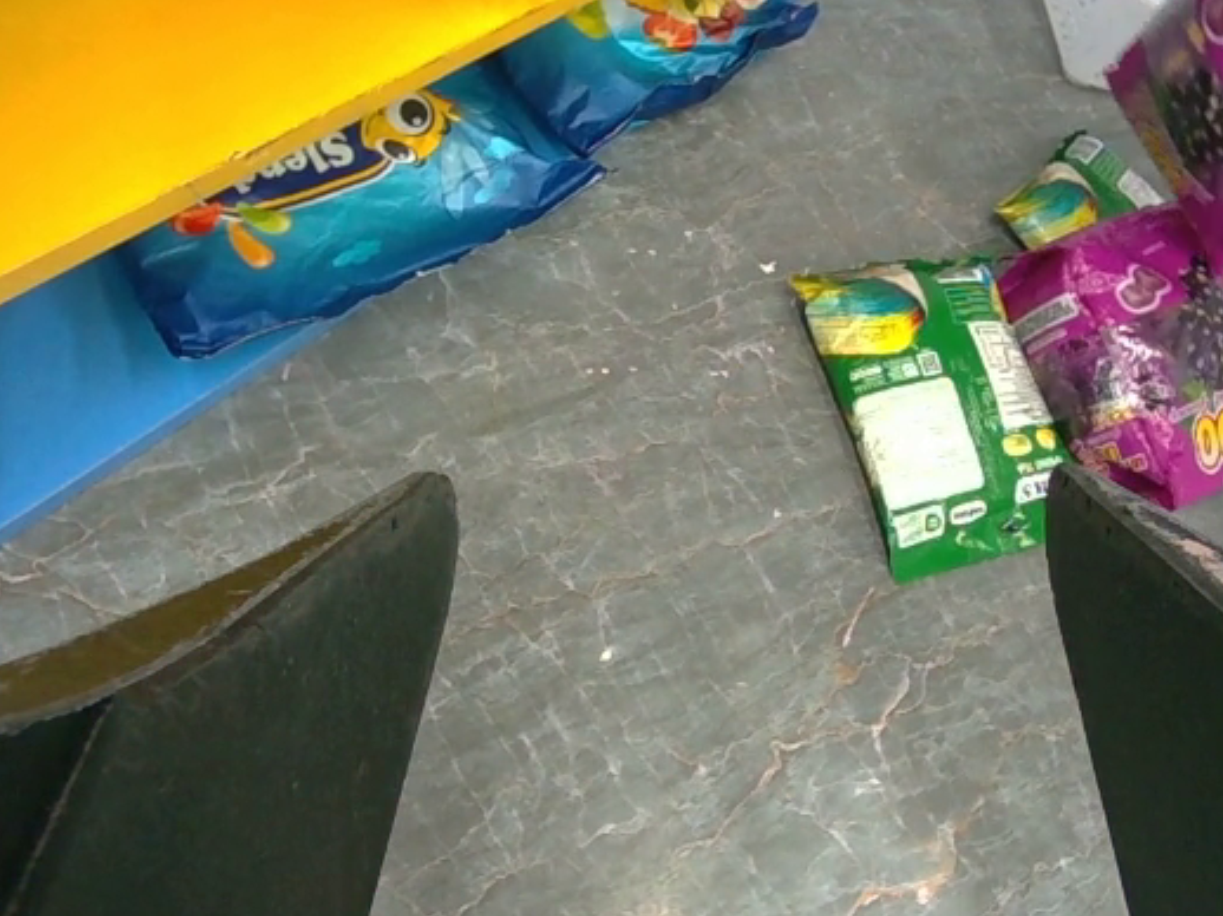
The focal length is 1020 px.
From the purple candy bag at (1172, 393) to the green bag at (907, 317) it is 143mm.
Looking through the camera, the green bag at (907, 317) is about 525mm away.
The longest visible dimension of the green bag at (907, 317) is 158mm.
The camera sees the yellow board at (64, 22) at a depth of 294mm.
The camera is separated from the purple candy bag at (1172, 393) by 527mm.
